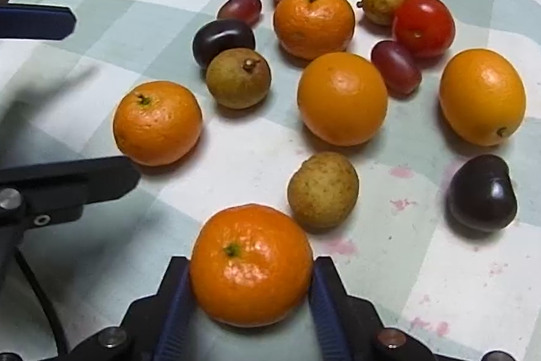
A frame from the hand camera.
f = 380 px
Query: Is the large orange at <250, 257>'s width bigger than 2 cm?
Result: yes
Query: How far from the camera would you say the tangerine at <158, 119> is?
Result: That's 14.3 cm.
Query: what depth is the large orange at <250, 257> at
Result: I'd estimate 10.8 cm.
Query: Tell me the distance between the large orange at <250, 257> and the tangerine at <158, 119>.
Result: 6.7 cm
